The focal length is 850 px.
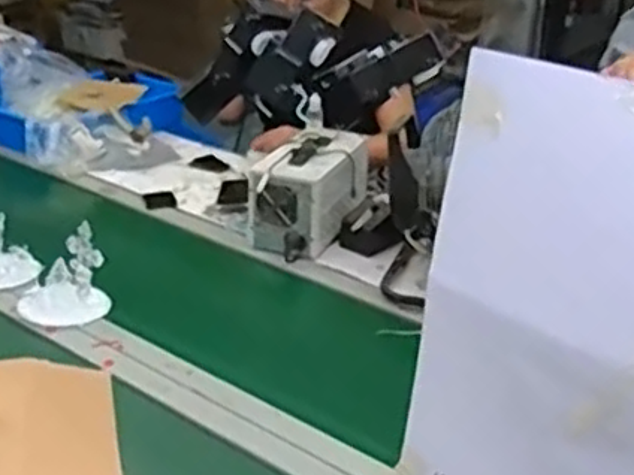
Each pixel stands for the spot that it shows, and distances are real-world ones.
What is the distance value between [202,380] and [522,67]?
63.4cm

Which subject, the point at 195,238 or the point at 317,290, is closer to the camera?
the point at 317,290

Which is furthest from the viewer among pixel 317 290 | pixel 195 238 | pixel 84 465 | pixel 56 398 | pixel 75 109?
pixel 75 109

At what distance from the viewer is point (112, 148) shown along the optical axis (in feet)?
5.997

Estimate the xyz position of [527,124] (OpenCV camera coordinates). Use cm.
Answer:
(19.0, -10.2, 76.3)

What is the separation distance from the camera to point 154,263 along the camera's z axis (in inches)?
60.85

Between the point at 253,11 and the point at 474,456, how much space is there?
51.3 cm

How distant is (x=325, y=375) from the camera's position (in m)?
1.293

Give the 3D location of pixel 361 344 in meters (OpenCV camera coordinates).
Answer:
(0.068, 0.163, 1.303)

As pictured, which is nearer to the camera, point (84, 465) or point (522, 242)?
point (84, 465)

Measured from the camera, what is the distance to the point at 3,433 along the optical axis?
56.0cm

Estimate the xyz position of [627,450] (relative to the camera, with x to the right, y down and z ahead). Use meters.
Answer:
(0.276, 0.190, 0.749)

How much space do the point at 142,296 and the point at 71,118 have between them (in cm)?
52.3

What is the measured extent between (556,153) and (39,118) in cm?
132.3

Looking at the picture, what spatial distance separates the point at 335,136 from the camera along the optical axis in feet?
5.220

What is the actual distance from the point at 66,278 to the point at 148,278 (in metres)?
0.227

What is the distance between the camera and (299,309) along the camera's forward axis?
4.598ft

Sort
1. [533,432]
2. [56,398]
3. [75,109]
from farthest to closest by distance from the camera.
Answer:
[75,109]
[533,432]
[56,398]

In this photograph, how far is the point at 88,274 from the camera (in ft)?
4.236

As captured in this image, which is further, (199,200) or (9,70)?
(9,70)

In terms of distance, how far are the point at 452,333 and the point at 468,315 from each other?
3.0 cm

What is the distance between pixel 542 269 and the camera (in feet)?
2.538

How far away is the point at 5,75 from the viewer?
1921 mm
